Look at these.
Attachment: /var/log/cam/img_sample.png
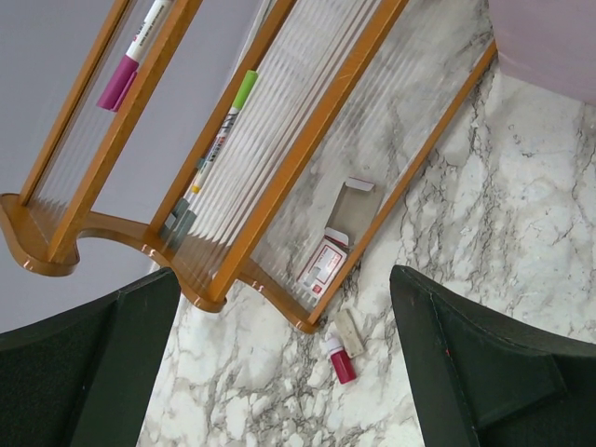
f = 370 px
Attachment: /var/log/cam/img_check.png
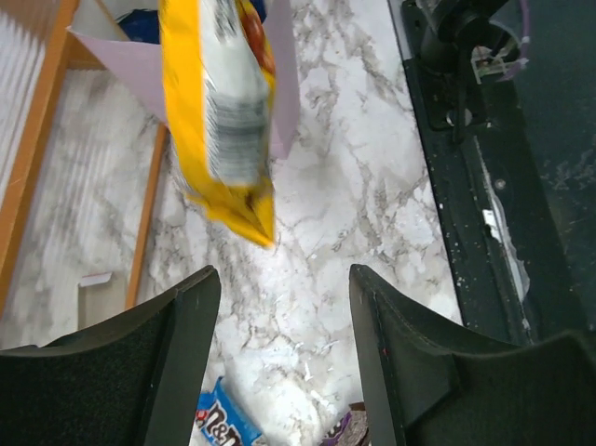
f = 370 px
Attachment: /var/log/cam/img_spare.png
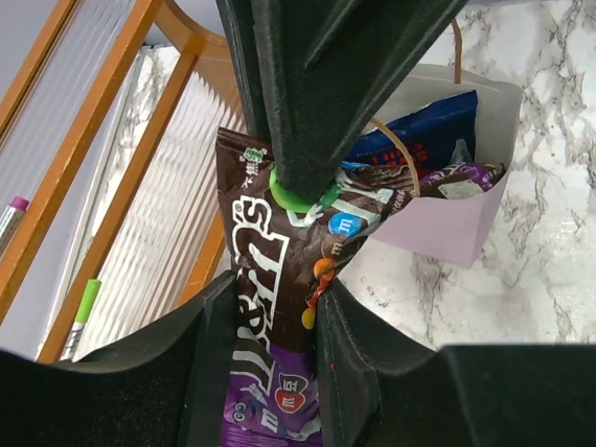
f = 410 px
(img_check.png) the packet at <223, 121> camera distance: 111 millimeters
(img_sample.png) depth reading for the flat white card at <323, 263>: 449 millimeters
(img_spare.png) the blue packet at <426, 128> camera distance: 322 millimeters
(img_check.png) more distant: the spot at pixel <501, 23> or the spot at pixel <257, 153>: The spot at pixel <501, 23>
